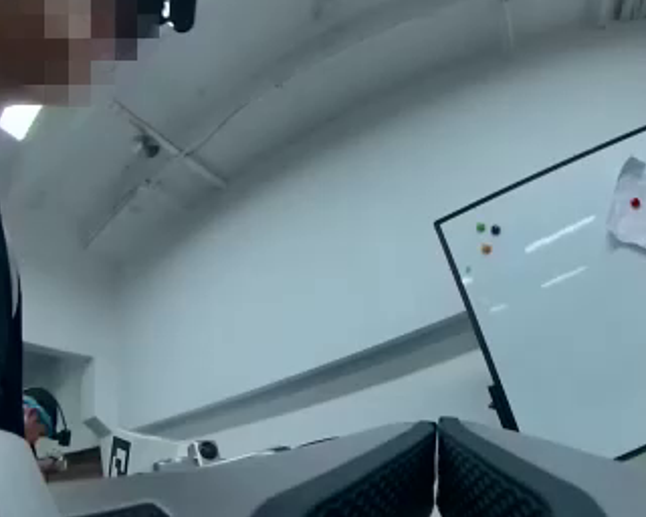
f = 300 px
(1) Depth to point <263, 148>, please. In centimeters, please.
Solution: It's roughly 235.9 cm from the lens.
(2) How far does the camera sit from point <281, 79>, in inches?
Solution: Depth: 73.6 in.
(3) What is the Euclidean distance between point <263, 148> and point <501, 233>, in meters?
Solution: Approximately 1.977 m.
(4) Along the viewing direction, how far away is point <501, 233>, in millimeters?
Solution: I'd say 821 mm.
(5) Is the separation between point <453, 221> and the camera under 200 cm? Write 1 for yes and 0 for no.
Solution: 1
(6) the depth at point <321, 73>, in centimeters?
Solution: About 186.4 cm from the camera.
